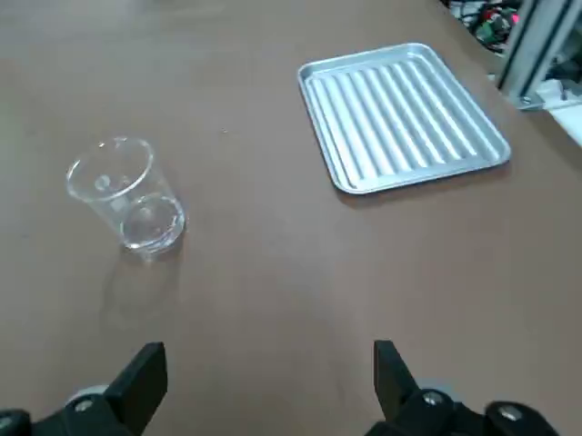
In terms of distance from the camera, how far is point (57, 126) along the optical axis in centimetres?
52.5

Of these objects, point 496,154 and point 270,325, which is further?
point 496,154

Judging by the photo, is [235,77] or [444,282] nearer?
[444,282]

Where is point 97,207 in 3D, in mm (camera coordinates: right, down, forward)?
(-178, -11, 321)

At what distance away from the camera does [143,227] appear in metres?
0.388

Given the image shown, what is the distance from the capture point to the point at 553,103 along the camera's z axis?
428 millimetres

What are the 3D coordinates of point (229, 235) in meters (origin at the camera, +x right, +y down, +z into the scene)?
(-0.066, 0.017, 0.374)

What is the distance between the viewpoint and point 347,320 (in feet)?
1.012

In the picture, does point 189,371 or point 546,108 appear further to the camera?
point 546,108

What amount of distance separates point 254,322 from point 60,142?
40.6 centimetres

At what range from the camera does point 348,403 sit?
0.890 feet

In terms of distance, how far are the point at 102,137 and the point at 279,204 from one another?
0.294 meters

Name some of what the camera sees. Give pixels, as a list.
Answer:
- beaker (128, 194)

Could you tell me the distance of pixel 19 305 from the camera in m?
0.354

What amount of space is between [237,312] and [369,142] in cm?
25.2

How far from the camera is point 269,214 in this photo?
0.384 m

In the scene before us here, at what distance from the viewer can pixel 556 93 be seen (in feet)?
1.420
